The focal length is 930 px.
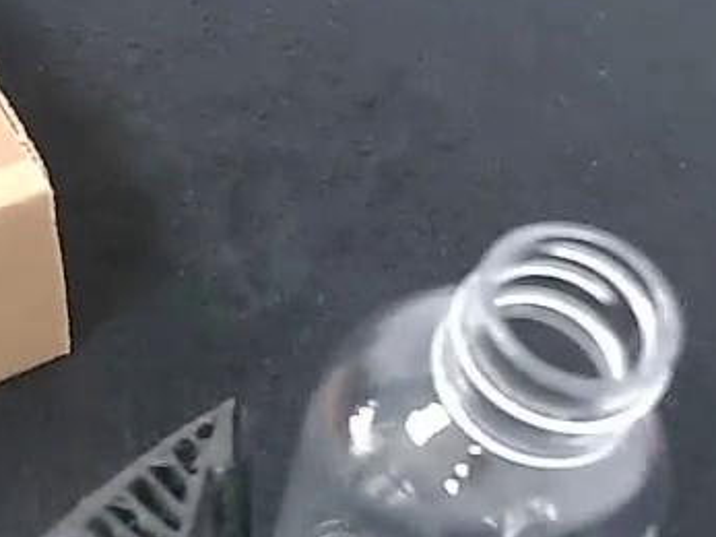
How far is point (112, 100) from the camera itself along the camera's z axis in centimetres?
23.2

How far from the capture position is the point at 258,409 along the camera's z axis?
189 millimetres

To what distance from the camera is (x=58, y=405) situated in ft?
0.598

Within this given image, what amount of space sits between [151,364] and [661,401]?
0.363 ft

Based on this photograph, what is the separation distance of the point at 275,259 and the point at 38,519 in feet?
0.248

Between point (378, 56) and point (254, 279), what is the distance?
0.272ft

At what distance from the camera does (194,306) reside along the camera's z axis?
201 mm

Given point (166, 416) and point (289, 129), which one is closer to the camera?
point (166, 416)

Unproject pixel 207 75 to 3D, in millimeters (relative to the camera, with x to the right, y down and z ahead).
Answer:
(-39, -49, 242)

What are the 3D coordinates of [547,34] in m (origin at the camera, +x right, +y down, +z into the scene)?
(0.054, -0.067, 0.274)

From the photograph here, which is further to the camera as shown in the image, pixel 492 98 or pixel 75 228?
pixel 492 98

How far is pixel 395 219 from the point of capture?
0.224 metres

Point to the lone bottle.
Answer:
(465,511)

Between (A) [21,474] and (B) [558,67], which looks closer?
(A) [21,474]

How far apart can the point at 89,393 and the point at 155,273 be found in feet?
0.105

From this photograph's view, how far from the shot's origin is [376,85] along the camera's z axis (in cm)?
25.0

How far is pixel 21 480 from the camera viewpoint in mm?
173

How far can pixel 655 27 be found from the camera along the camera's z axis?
284mm
